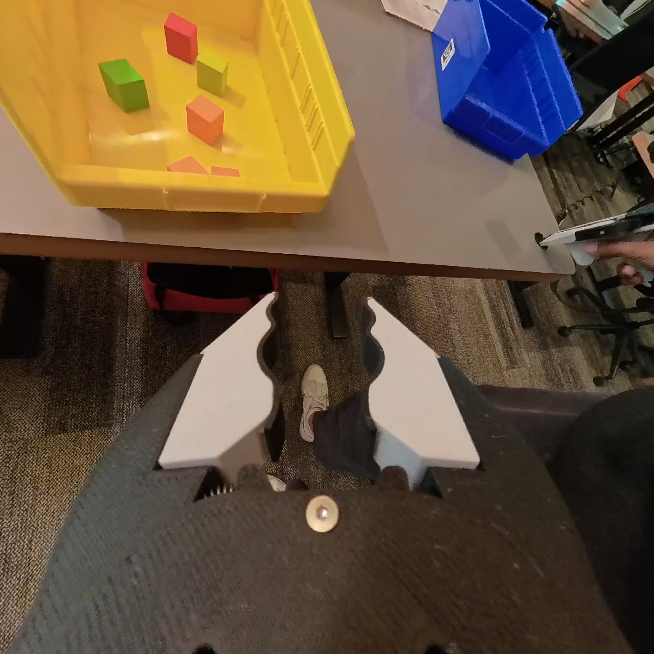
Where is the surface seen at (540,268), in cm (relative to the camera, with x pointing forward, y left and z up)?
(47.1, -36.7, 10.0)

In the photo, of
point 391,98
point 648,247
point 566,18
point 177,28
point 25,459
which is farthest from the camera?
point 566,18

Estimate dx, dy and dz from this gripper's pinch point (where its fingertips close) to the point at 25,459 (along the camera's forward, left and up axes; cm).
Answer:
(59.1, 81.7, -37.4)

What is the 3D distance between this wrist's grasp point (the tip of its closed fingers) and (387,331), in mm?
54

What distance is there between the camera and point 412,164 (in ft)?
1.380

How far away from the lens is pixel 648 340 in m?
2.225

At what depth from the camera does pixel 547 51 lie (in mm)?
517

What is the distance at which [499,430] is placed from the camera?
7.0cm

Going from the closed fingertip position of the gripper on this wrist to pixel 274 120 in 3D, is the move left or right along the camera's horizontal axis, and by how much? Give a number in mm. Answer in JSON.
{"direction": "left", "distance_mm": 64}

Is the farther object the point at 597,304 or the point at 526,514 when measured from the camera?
the point at 597,304

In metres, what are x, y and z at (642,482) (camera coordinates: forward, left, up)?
(0.205, -0.236, -0.116)

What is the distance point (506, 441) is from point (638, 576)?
0.241 meters

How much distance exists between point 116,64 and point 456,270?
1.443 ft

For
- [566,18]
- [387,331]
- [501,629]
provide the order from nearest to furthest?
1. [501,629]
2. [387,331]
3. [566,18]

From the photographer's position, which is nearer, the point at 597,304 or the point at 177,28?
the point at 177,28

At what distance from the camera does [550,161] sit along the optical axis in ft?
8.493

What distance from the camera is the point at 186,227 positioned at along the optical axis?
260 mm

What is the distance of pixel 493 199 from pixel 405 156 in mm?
185

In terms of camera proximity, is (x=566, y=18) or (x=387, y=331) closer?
(x=387, y=331)

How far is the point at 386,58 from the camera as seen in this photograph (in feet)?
1.580

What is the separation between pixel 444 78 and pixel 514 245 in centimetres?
32.4

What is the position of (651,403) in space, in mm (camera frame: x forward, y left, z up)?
(248, -293, -69)

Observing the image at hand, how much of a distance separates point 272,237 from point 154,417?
0.250 meters

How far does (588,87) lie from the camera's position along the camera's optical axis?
5.542ft

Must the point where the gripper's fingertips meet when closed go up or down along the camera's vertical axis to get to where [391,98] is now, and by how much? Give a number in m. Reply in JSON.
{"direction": "up", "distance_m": 0.362}

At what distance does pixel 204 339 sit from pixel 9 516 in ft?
2.119

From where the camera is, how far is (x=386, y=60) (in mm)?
479
